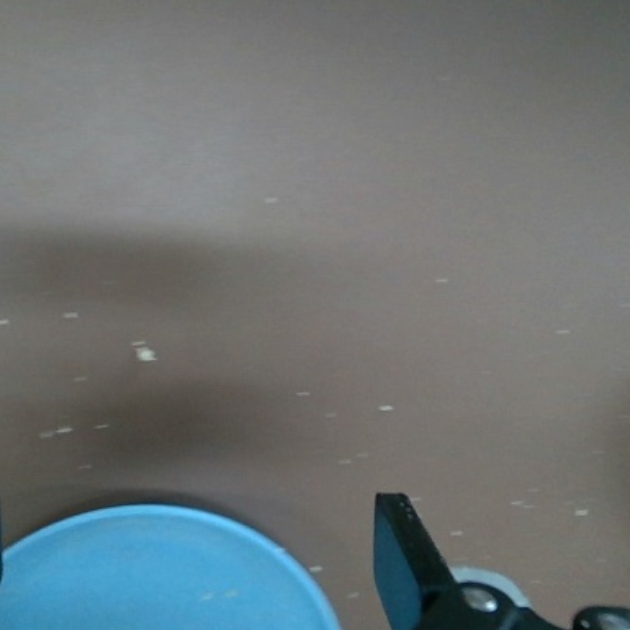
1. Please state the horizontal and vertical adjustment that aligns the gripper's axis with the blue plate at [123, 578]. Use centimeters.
Left by 4.0 centimeters / down by 9.7 centimeters
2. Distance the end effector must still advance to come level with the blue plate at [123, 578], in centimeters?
Roughly 12.6 centimeters
